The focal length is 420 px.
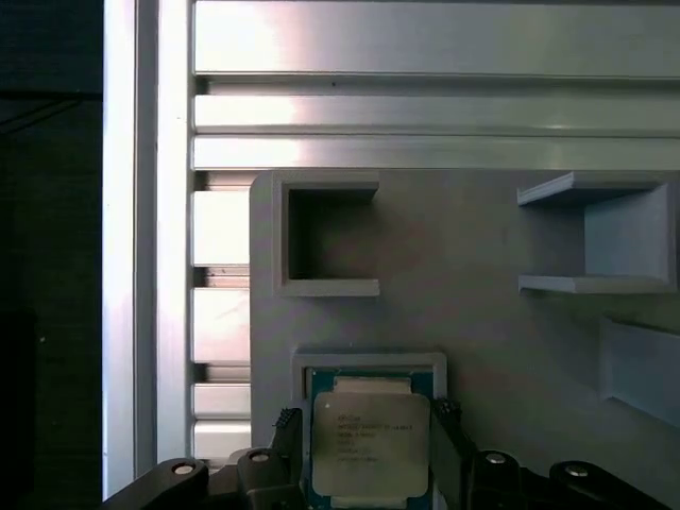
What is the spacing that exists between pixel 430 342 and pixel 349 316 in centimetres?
3.5

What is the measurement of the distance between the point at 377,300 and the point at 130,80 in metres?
0.136

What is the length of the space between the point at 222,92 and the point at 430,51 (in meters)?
0.089

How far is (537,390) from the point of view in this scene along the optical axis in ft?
0.555

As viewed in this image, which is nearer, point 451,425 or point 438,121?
point 451,425

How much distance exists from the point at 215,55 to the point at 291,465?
158 mm

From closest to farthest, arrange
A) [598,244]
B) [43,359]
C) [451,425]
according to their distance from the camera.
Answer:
[451,425] < [598,244] < [43,359]

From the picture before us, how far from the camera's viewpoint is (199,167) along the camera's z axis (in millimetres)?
175

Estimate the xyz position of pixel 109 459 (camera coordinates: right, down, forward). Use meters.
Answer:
(-0.095, 0.083, 0.173)

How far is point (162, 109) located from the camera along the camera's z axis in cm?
17.5

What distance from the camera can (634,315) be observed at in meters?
0.170

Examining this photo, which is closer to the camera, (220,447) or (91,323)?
(220,447)

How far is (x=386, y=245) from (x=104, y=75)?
0.449ft

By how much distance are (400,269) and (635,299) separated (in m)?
0.097

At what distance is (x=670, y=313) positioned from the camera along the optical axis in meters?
0.170

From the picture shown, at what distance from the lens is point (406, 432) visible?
0.151 meters

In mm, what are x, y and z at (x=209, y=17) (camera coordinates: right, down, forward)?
(-54, -102, 174)

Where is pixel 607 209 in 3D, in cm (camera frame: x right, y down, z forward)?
(9.9, -1.9, 15.5)

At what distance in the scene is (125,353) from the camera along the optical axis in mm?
173

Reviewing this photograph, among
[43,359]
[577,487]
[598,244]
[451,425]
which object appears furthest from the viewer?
[43,359]

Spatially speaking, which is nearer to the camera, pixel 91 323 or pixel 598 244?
pixel 598 244

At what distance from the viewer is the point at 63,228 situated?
39.67 inches

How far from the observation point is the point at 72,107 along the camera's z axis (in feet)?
3.304
